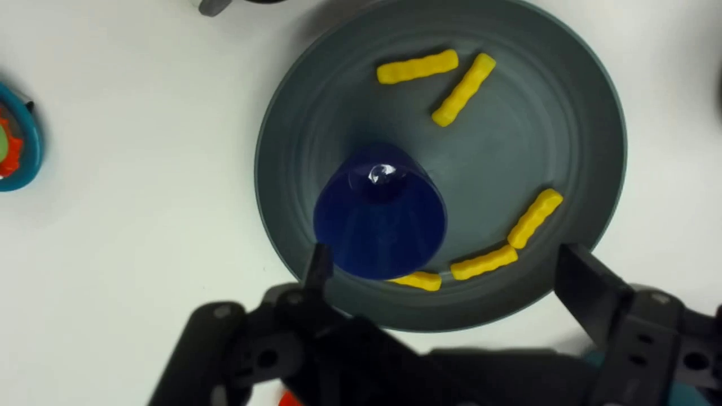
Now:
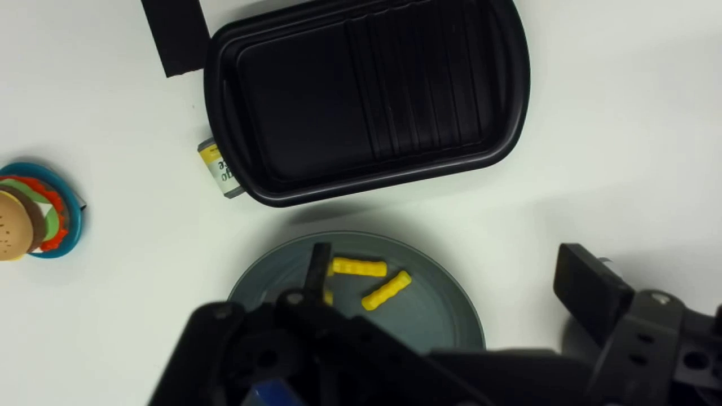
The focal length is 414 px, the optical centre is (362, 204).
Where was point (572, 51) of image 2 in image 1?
out of view
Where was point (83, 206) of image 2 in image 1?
[29, 104]
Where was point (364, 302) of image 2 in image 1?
[436, 117]
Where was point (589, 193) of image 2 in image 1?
out of view
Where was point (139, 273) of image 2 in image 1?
[138, 176]
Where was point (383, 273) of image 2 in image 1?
[454, 64]
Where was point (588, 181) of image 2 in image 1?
out of view
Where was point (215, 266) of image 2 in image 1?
[228, 135]
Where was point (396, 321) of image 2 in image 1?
[484, 136]
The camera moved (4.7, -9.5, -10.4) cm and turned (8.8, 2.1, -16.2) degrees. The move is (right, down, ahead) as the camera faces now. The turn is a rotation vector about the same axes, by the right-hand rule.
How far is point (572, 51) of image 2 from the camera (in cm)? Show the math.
In image 1: out of view, so can't triangulate
Estimated depth ≈ 33.0 cm
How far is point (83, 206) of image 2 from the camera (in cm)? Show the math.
In image 1: (29, 104)
Lens distortion: small
Corrected for the turn = (29, 104) rotated by (-8.8, -2.1, 16.2) degrees = (50, 78)
Parallax in y = 78 − 206 = -128 px
Pixels from centre = 78 − 204 = -126 px
Depth = (focal length × move down − pixels from centre × move ahead) ÷ parallax = (414 × (-9.5) − (-126) × (-10.4)) ÷ (-128) = (-3933 − 1310.4) ÷ (-128) = -5243.4 ÷ (-128) = 41.0 cm
